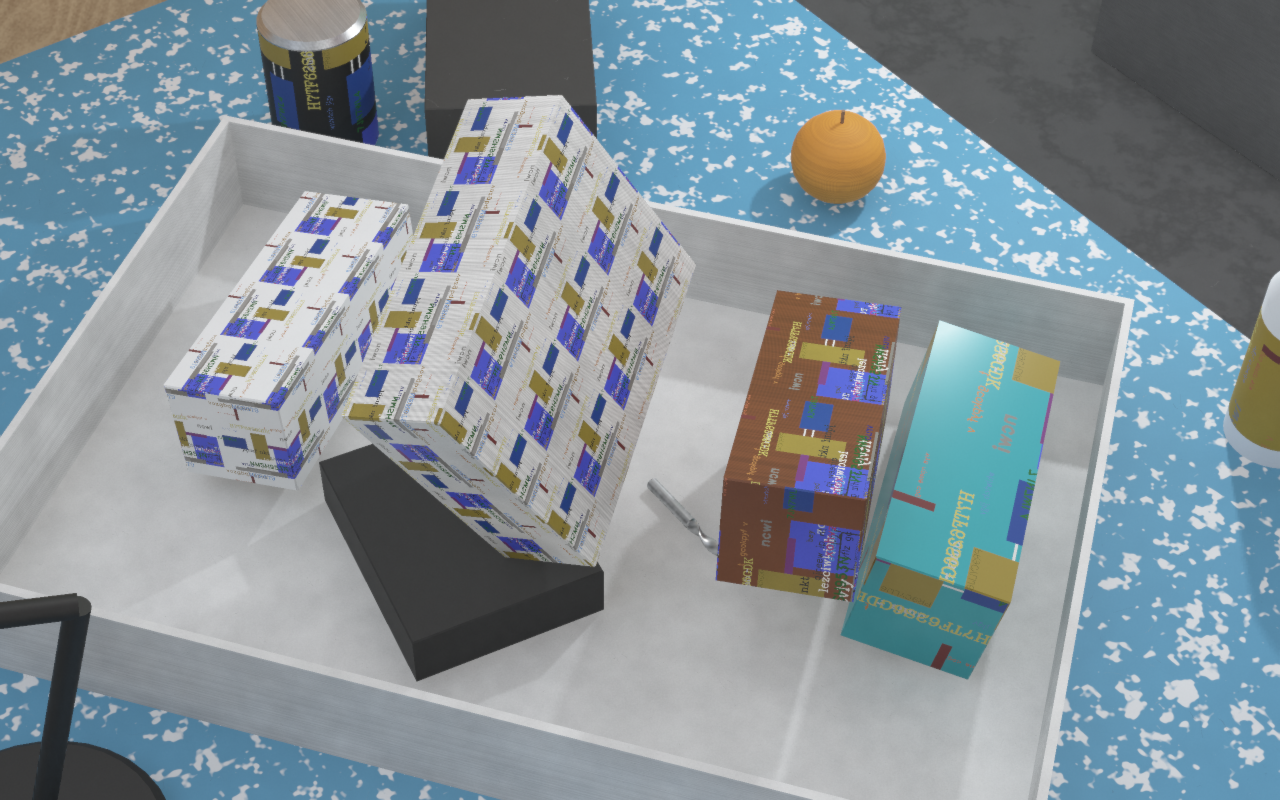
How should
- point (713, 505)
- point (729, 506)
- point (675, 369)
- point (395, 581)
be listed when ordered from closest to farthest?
point (729, 506)
point (395, 581)
point (713, 505)
point (675, 369)

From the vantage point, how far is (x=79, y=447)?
3.948ft

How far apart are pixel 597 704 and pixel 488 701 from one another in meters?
0.060

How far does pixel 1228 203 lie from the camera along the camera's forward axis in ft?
8.048

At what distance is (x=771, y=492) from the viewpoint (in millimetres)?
1009

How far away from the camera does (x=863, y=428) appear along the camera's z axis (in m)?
1.052

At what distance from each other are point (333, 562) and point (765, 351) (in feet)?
0.914

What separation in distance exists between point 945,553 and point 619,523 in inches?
8.28

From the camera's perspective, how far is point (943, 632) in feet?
3.529

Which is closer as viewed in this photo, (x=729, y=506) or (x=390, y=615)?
(x=729, y=506)

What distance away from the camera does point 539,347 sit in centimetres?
102.3

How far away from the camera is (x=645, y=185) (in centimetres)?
138.9

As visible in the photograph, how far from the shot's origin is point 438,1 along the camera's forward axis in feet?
4.565

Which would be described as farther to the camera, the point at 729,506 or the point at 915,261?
the point at 915,261

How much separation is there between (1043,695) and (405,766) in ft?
1.149

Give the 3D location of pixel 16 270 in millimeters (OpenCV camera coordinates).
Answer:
(-415, -86, 1320)

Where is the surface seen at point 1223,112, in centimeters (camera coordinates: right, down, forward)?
(73.7, -36.3, 250.7)

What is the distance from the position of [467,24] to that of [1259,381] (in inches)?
22.85

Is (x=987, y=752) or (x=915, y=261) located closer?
(x=987, y=752)

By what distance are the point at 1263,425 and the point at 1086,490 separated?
0.123 metres

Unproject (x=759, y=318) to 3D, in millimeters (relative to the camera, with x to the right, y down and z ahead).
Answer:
(78, -53, 1294)

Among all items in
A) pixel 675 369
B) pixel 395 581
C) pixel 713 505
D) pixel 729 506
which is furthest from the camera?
pixel 675 369

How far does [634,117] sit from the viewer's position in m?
1.441
